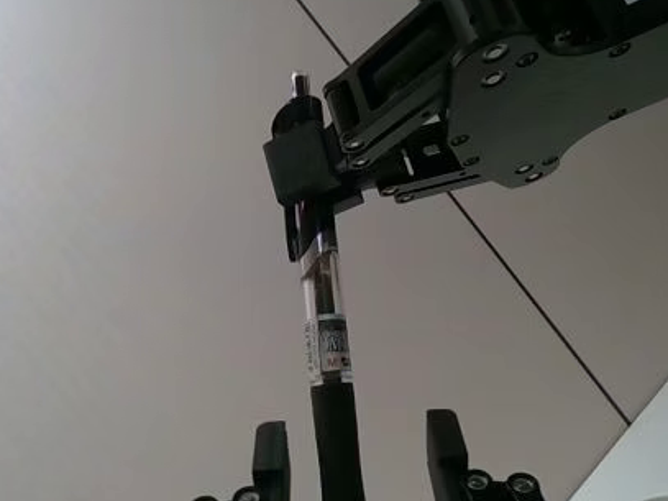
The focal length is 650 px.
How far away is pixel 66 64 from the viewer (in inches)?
21.07

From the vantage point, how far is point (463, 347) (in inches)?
22.72

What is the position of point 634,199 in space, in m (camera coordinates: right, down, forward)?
(0.314, -0.053, 0.673)

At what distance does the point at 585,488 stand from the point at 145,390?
382 mm

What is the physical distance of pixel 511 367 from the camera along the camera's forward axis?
58.6cm

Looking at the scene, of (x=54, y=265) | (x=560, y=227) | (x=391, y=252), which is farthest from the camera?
(x=560, y=227)

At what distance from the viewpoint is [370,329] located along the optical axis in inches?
21.90

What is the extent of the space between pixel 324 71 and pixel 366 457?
13.62 inches

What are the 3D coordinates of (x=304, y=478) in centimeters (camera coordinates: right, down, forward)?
(-2.3, 17.8, 51.2)

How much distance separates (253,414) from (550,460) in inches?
10.55

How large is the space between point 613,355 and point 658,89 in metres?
0.50

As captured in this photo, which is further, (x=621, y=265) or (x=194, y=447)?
(x=621, y=265)

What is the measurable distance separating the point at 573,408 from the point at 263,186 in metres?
0.34

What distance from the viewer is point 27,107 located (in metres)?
0.52

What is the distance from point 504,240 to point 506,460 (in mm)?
198

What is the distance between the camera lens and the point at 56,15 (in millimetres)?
543

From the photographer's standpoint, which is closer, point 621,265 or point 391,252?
point 391,252

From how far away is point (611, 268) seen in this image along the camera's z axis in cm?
64.3

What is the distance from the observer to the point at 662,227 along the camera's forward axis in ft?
2.21

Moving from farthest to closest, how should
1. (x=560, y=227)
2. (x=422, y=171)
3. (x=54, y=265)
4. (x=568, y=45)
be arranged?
(x=560, y=227), (x=54, y=265), (x=422, y=171), (x=568, y=45)

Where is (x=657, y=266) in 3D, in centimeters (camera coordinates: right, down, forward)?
(33.1, 1.7, 66.1)

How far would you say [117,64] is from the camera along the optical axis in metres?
0.55

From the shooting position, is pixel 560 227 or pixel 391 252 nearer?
pixel 391 252
